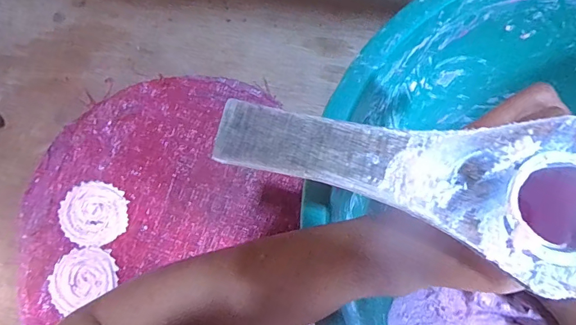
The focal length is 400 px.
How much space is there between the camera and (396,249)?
233 millimetres

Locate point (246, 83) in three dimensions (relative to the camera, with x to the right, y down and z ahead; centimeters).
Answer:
(-5.4, -10.4, 53.1)

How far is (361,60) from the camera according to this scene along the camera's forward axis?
32.5 cm

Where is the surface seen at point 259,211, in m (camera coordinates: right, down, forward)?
(-0.034, 0.059, 0.490)

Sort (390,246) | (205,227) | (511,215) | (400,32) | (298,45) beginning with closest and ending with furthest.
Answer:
(511,215) → (390,246) → (400,32) → (205,227) → (298,45)

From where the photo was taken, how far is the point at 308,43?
535 millimetres

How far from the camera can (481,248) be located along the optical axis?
160mm

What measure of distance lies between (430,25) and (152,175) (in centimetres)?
35.6

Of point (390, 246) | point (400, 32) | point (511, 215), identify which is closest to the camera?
point (511, 215)

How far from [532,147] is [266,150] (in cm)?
11.3

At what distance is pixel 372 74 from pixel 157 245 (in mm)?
323

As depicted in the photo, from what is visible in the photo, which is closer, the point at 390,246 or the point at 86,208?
the point at 390,246

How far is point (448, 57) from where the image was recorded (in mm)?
427

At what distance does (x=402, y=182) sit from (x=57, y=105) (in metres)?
0.509

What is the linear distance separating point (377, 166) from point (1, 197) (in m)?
0.528

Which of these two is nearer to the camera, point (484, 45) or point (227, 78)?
point (484, 45)

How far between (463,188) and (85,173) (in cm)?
46.9

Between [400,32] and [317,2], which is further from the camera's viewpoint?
[317,2]

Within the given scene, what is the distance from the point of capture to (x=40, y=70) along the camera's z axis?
553mm

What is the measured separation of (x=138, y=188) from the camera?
1.646 ft

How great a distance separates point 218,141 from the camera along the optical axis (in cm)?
19.0

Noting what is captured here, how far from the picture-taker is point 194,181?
1.636ft

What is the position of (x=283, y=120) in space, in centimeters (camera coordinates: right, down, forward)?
(-0.2, -1.9, 18.6)
